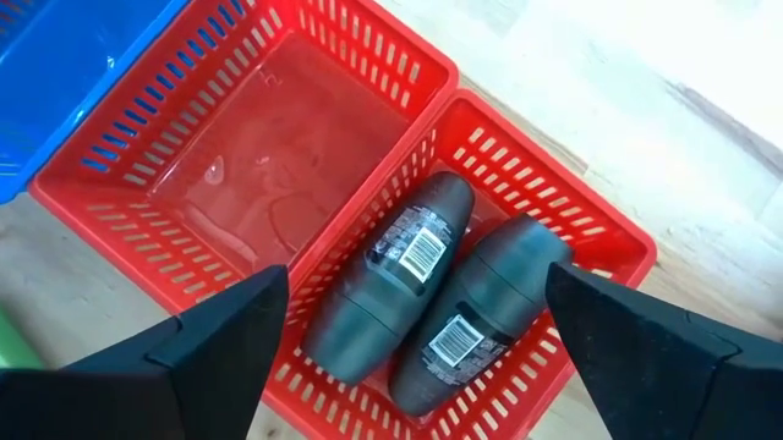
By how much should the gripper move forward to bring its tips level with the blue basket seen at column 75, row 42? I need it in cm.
About 14.5 centimeters along the axis.

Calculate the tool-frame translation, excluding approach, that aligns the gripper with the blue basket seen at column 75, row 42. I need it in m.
Shift 0.187 meters left and 0.071 meters up.

